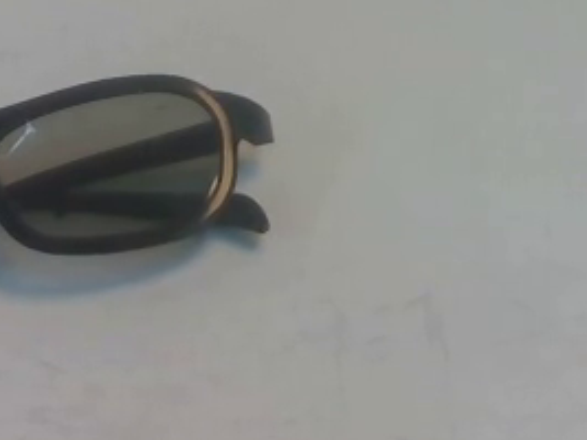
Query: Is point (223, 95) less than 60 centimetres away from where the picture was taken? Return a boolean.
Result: true
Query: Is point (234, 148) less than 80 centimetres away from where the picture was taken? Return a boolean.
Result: true
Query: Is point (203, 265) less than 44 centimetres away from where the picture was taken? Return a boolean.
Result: true
